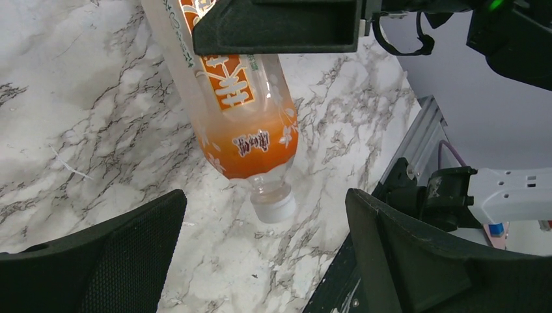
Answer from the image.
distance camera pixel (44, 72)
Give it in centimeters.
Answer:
23.5 centimeters
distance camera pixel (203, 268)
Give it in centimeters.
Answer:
29.9 centimeters
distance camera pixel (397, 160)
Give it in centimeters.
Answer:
54.7 centimeters
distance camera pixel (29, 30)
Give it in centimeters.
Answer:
23.2 centimeters
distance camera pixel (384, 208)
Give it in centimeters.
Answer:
11.1 centimeters
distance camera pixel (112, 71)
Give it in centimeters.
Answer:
26.6 centimeters
